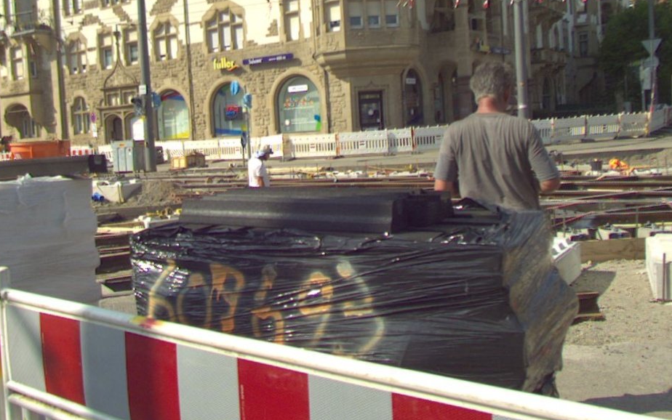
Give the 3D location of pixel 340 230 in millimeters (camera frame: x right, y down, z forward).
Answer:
(34, 367, 13630)

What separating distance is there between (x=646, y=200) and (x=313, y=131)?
76.4 feet

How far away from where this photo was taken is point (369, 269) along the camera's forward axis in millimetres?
8852

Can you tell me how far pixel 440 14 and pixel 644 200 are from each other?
2885cm

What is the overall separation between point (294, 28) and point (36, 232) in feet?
78.2

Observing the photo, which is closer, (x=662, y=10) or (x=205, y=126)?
(x=205, y=126)

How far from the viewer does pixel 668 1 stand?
58066 millimetres

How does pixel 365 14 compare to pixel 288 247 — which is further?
pixel 365 14

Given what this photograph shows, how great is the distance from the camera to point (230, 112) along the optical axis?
3749 centimetres

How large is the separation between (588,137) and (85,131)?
28.3m

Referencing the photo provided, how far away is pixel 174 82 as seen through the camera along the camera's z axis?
38848mm

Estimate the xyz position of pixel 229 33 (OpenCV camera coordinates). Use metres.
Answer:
(-5.49, -8.91, 36.76)

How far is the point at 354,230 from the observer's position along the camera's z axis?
13016 millimetres

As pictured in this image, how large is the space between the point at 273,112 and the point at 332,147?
563 cm

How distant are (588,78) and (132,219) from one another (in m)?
59.4

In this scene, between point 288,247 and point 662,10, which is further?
point 662,10

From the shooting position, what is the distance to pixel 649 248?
33.9 ft

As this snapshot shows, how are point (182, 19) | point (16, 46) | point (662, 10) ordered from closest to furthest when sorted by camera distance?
1. point (182, 19)
2. point (16, 46)
3. point (662, 10)

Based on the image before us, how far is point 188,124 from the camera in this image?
3881 centimetres

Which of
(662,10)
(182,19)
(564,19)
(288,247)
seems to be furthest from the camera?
(564,19)

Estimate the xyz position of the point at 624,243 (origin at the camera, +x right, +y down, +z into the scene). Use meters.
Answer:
(3.67, 0.40, 10.24)

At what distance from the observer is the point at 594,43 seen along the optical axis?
6823cm

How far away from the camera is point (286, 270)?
10.6m
